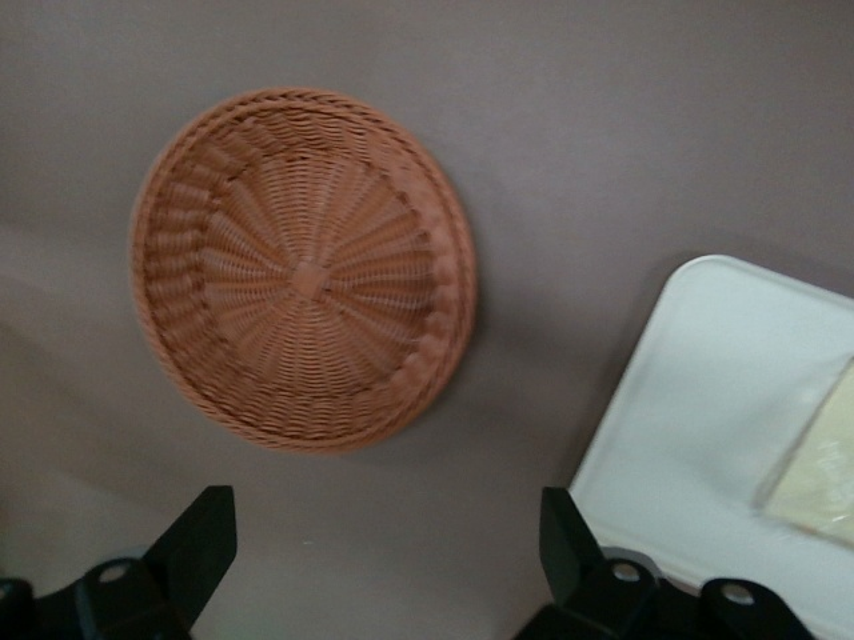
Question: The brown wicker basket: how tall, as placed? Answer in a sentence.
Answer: In this pose, the height of the brown wicker basket is 2.2 in.

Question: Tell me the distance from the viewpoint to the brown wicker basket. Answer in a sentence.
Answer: The depth of the brown wicker basket is 17.9 in.

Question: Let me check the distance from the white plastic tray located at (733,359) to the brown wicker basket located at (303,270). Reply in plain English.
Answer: Straight-line distance, the white plastic tray located at (733,359) to the brown wicker basket located at (303,270): 14.3 in.

